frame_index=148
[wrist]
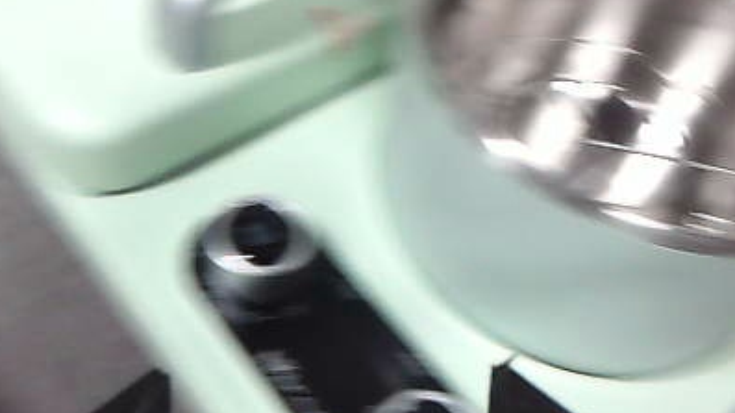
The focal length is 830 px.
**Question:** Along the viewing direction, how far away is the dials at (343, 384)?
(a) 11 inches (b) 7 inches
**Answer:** a

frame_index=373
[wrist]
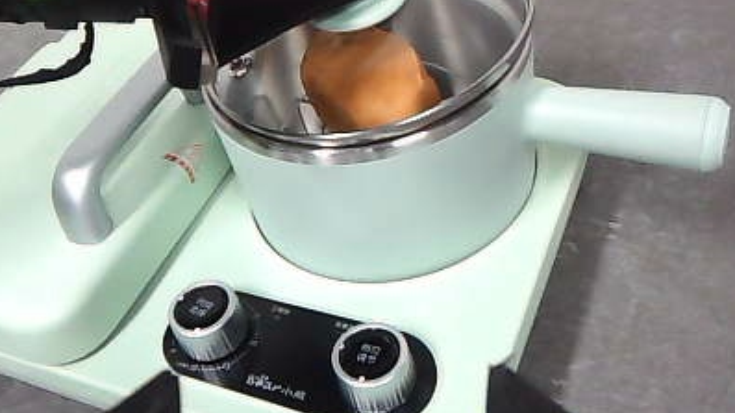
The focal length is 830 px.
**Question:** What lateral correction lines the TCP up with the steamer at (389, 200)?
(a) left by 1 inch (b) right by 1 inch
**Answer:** b

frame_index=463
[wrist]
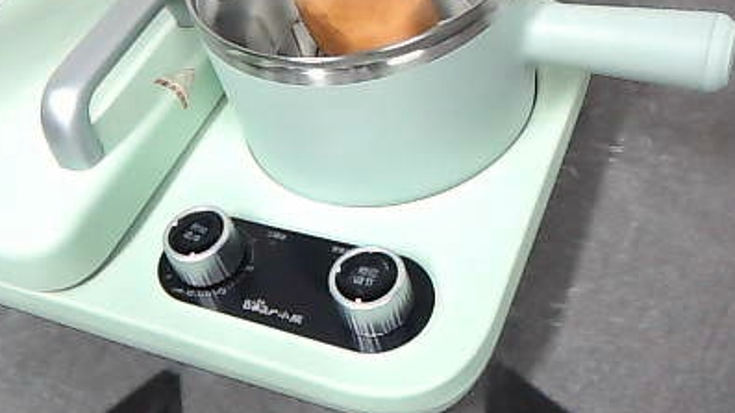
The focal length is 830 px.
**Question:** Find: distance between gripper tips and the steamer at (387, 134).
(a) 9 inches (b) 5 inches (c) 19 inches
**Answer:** a

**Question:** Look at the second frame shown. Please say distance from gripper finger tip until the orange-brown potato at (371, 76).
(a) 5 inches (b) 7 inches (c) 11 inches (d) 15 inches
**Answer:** c

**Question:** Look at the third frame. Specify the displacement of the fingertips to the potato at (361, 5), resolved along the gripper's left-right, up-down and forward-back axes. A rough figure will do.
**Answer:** Right by 1 inch, up by 1 inch and forward by 10 inches.

